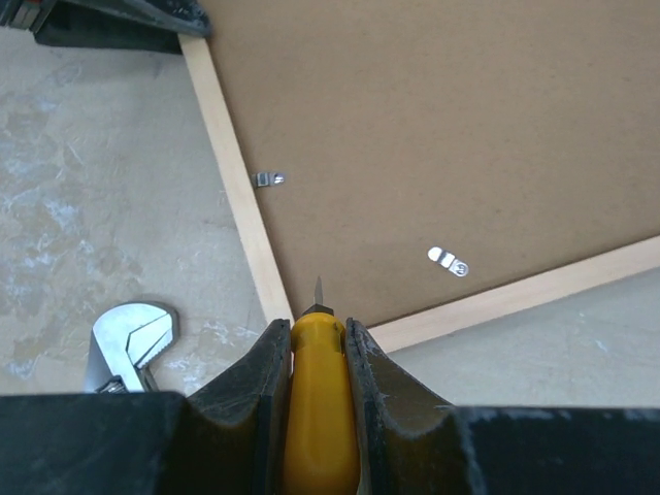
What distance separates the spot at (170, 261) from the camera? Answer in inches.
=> Close to 10.6 in.
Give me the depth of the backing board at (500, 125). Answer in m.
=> I'd estimate 0.246 m.
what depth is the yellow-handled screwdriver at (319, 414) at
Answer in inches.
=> That's 3.9 in.
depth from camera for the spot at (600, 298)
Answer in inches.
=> Close to 9.6 in.
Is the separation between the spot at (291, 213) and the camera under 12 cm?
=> No.
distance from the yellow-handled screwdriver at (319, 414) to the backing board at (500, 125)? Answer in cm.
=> Approximately 20.4 cm.
